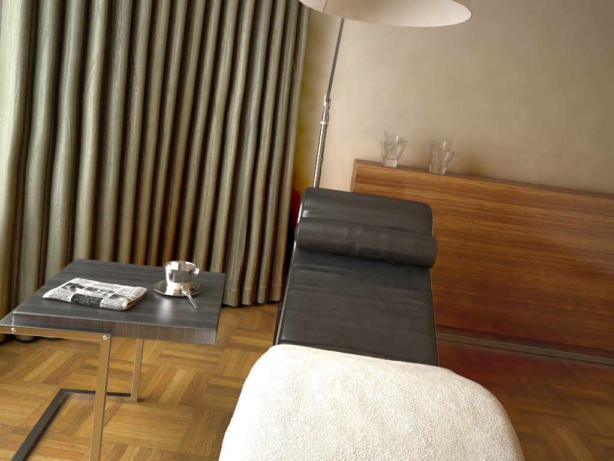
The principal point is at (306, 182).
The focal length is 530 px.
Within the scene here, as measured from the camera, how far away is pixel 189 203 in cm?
274

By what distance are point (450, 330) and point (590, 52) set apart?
5.96ft

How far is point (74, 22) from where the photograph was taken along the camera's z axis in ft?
7.02

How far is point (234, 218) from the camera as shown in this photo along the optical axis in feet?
9.56

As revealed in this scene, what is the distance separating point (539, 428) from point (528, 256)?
96cm

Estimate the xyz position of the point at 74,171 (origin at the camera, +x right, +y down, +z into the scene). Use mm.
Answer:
(-1014, -47, 2306)

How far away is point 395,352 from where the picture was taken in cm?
184

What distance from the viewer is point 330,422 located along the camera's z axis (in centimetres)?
111

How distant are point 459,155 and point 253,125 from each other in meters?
1.28

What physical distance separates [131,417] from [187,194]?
1.17 metres

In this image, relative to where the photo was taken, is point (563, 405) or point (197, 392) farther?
point (563, 405)

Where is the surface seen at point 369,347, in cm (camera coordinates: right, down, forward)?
(22, 57, 185)

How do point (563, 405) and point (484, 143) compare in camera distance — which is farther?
point (484, 143)

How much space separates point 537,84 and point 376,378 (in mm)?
2473

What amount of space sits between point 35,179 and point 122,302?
101cm

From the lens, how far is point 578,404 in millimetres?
2380

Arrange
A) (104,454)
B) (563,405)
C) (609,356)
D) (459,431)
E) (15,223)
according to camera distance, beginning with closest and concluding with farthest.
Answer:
(459,431), (104,454), (15,223), (563,405), (609,356)

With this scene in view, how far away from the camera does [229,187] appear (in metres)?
2.82

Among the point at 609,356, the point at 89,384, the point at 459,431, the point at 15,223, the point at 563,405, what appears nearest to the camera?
the point at 459,431

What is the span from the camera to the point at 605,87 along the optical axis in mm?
3136

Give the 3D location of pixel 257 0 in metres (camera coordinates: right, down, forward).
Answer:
(-0.26, -0.96, 2.78)

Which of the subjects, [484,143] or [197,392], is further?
[484,143]

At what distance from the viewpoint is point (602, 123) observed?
3.16 meters
